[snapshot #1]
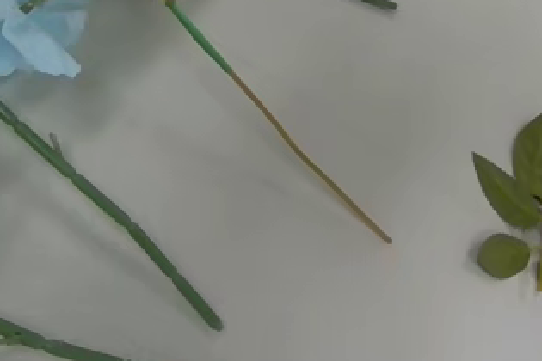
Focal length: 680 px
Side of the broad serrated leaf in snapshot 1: right.
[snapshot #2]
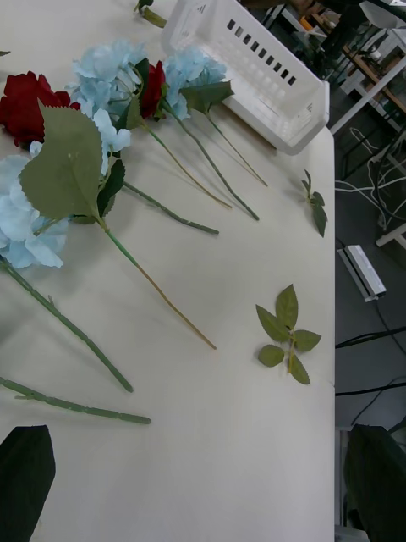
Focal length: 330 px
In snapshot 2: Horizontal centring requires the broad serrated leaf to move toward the left.
